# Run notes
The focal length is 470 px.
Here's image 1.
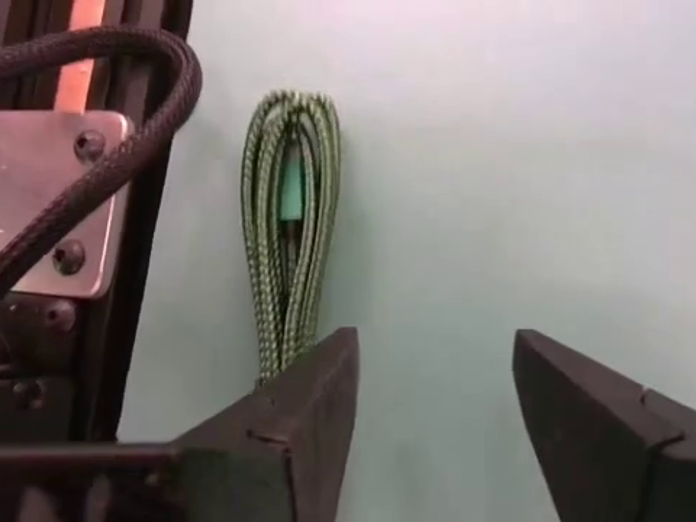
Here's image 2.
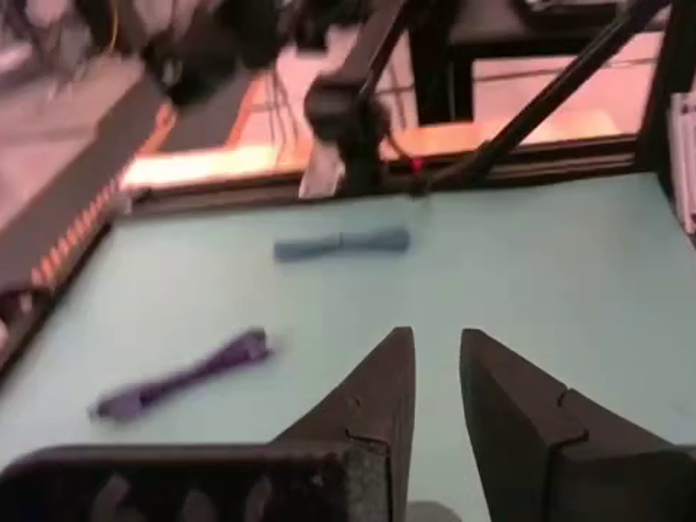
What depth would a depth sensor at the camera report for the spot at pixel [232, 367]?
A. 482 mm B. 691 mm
A
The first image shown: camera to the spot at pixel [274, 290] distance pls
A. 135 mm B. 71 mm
A
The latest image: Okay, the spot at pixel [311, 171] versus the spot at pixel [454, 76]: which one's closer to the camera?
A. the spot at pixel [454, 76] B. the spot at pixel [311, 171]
B
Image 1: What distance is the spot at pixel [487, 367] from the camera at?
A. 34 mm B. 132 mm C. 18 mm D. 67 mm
B
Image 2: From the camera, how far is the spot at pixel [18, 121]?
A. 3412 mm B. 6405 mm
A
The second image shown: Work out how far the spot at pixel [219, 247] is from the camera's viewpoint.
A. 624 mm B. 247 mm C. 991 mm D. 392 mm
A
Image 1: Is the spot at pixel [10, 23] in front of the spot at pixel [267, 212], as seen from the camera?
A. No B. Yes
A
